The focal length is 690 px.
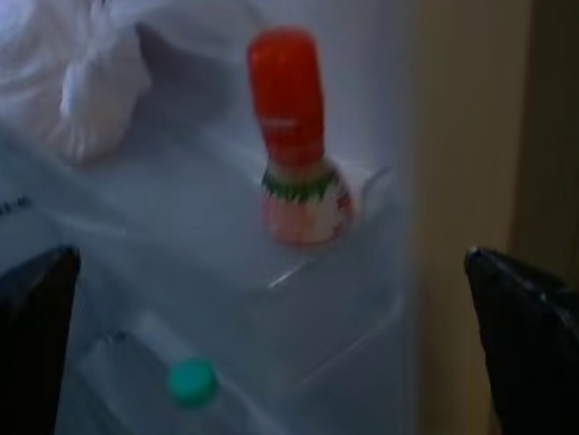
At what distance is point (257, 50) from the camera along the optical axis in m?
0.230

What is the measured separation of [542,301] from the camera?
8.8 centimetres

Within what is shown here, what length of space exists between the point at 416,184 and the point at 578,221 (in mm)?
46

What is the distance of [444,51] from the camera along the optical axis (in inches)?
6.67

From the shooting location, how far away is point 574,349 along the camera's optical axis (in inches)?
3.13

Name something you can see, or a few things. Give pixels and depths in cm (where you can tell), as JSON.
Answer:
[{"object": "red-capped bottle", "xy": [292, 141], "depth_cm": 24.2}, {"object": "white plastic bag", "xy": [43, 55]}]

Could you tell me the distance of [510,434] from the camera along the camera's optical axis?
0.313 ft

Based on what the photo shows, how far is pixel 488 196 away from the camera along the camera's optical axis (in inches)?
7.42

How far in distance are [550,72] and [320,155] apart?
96mm

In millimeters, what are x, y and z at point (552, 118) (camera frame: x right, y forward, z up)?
(66, 178, 25)

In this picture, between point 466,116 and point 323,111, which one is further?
point 323,111

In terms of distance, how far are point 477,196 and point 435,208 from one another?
0.038 feet

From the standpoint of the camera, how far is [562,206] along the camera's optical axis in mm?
192

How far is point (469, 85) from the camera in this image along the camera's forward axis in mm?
174

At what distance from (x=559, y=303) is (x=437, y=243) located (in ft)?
0.389

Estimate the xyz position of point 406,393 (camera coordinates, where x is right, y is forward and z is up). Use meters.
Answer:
(0.043, 0.262, -0.065)

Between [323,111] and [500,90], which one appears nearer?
[500,90]
